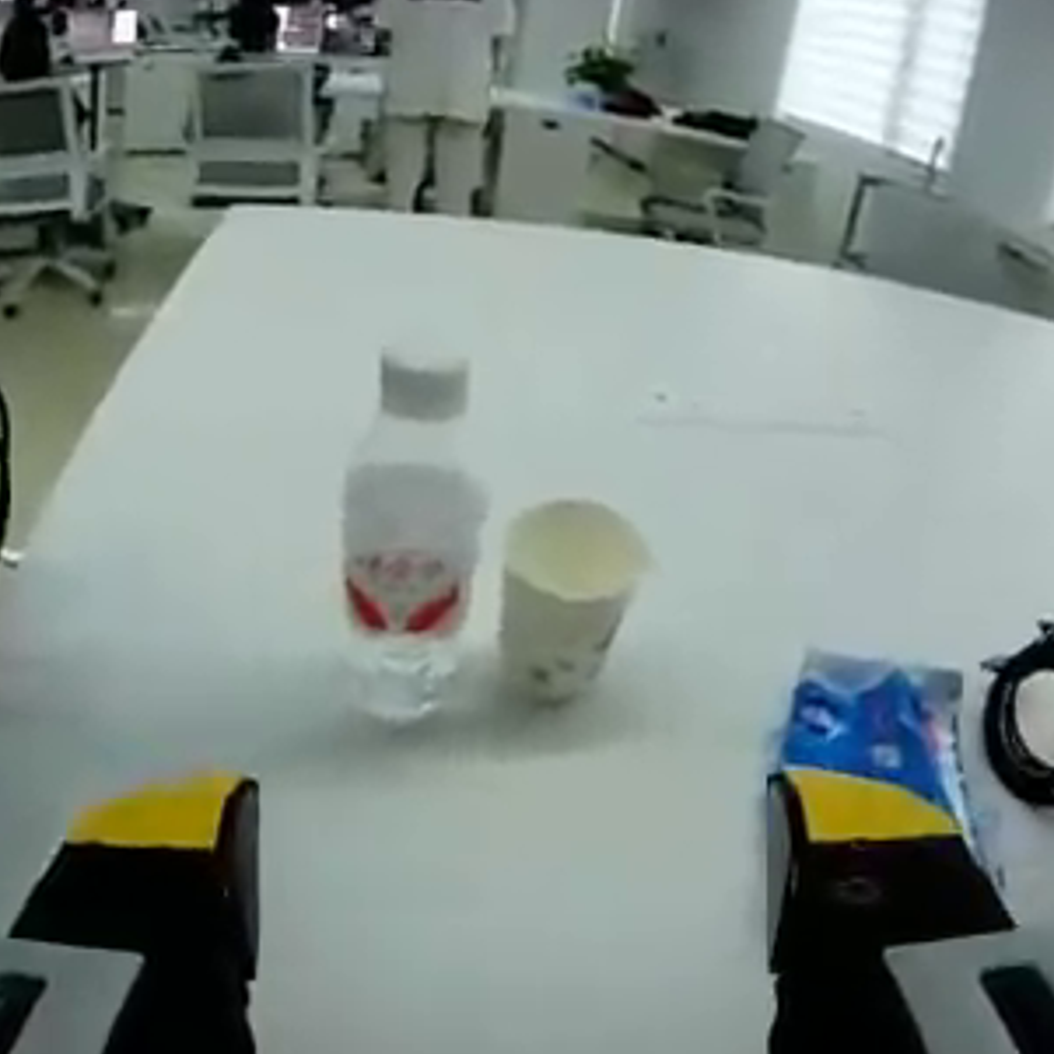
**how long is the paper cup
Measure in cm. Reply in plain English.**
Somewhere around 9.5 centimeters.

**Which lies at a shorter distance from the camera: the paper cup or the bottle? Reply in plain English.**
The bottle is nearer.

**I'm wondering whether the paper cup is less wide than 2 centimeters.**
no

